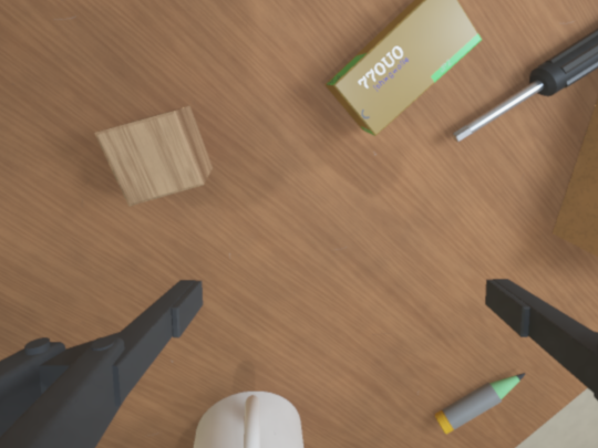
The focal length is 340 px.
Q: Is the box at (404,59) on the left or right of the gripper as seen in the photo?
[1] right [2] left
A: [1]
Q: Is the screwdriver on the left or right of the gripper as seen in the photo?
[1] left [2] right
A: [2]
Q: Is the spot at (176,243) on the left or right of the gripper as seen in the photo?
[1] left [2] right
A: [1]
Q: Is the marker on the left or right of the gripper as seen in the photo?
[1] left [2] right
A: [2]
